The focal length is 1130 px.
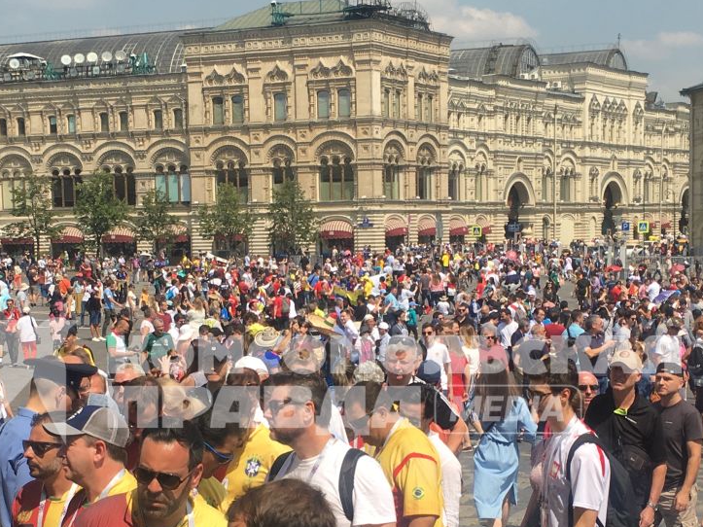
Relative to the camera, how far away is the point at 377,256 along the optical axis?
59964 mm

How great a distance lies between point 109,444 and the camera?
14.4 feet

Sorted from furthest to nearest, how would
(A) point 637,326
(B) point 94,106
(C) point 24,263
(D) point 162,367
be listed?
1. (B) point 94,106
2. (C) point 24,263
3. (A) point 637,326
4. (D) point 162,367

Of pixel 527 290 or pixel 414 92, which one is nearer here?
pixel 527 290

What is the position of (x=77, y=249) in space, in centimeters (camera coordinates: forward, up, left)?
(7032, 85, 1705)

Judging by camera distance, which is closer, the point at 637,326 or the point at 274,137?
the point at 637,326

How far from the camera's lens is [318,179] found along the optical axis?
2692 inches

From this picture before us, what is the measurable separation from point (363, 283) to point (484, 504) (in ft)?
76.7

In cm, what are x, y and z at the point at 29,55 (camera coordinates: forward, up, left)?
(8061, 1444, 2259)

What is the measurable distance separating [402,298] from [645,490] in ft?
73.6

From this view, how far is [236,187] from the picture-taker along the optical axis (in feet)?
230

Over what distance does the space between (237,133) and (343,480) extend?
65.9 metres

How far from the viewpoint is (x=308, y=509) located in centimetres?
273

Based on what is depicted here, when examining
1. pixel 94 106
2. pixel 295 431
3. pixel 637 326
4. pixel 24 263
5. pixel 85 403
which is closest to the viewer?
pixel 295 431

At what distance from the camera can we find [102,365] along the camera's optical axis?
1594 centimetres

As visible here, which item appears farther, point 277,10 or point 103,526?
point 277,10

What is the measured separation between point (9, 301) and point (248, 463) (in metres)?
23.9

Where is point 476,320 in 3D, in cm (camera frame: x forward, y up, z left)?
(2590, -131, -284)

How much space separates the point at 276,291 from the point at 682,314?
11.5 m

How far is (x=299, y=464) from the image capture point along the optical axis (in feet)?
16.1

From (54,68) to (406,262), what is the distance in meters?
37.4

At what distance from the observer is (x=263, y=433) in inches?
235

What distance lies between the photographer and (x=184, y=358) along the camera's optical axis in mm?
12847
